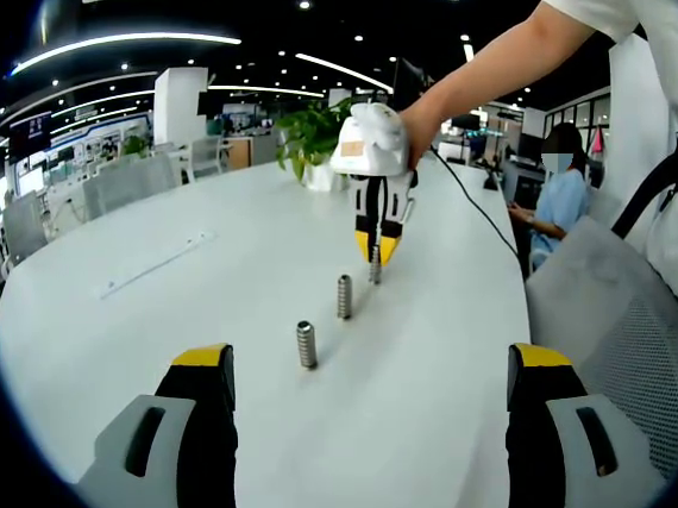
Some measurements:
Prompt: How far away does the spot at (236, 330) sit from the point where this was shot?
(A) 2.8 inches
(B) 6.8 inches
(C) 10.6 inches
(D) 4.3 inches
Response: (C)

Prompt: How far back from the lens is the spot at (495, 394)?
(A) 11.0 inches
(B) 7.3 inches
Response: (B)

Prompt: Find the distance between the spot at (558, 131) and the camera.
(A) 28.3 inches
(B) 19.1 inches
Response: (A)

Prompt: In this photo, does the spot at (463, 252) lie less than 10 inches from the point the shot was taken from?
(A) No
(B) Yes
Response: (A)

